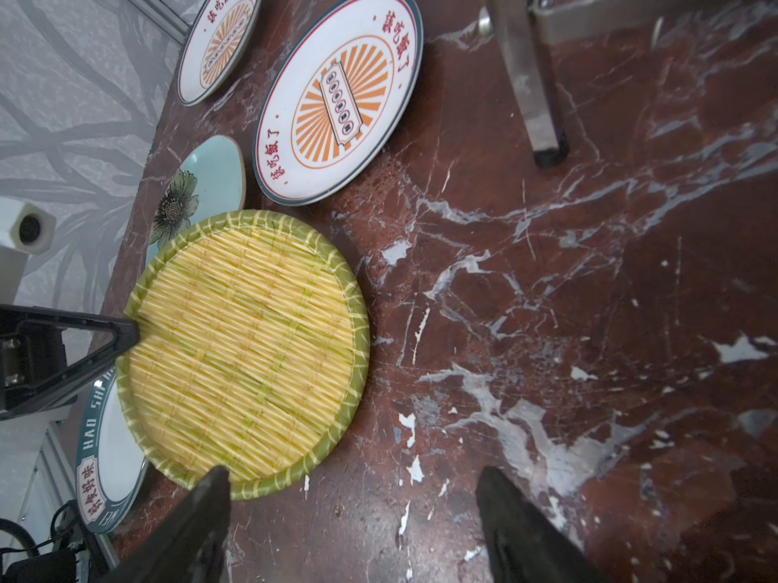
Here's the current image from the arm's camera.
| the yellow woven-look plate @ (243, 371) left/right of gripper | left |
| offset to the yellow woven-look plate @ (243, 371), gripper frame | left: 3.0 inches; down: 2.3 inches; forward: 4.6 inches |
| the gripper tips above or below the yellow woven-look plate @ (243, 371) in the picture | below |
